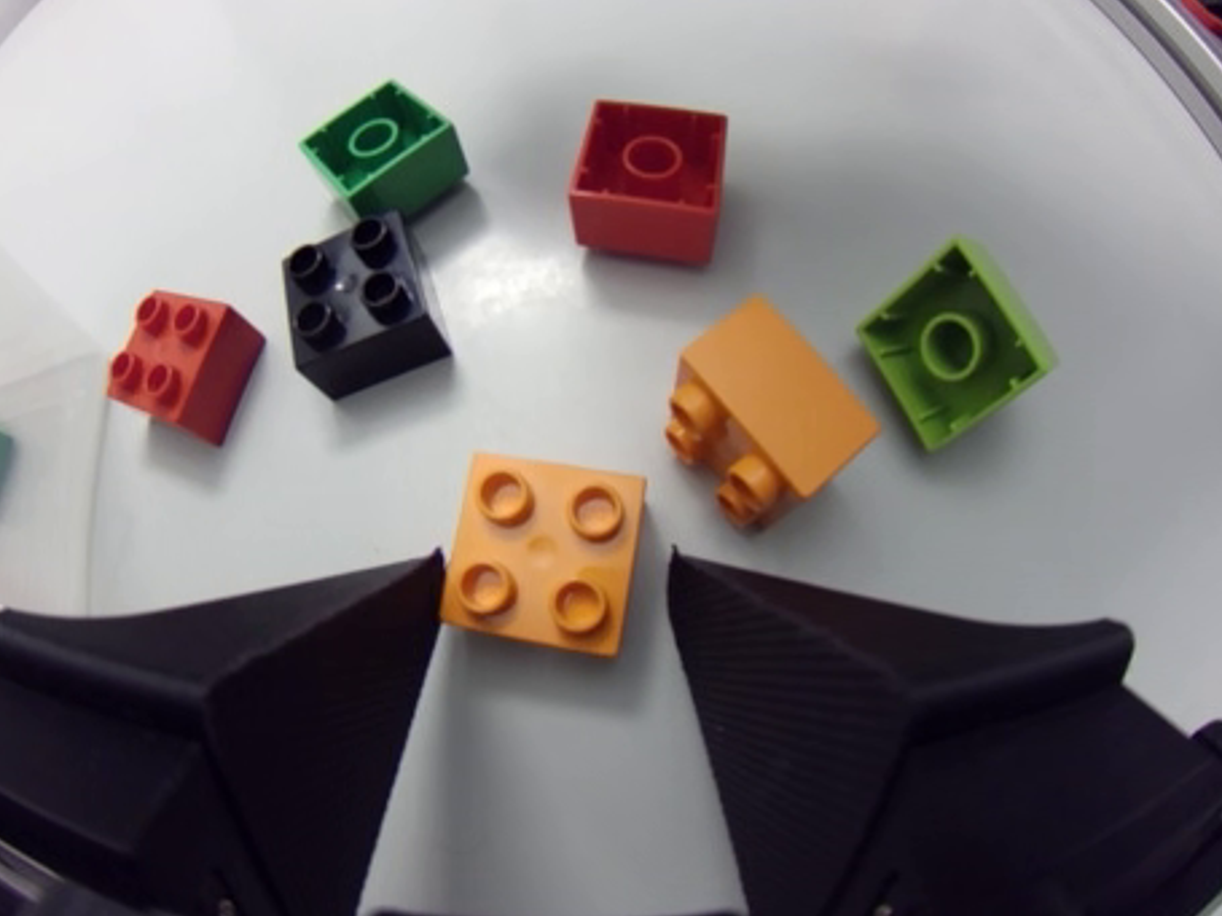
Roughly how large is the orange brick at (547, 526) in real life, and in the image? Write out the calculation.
True size ≈ 3.2 cm
Opposite edges: (527, 641), (559, 464)
Size in pixels = sqrt((559 - 527)^2 + (641 - 464)^2) = 180 px
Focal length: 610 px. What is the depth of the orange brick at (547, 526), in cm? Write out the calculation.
Depth = focal length * true size / size in pixels = 610 * 3.2 / 180 = 10.8 cm
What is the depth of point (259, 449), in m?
0.136
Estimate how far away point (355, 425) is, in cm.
13.5
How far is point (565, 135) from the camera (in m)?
0.159
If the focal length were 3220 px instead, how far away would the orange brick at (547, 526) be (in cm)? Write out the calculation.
Depth = focal length * true size / size in pixels = 3220 * 3.2 / 180 = 57.2 cm
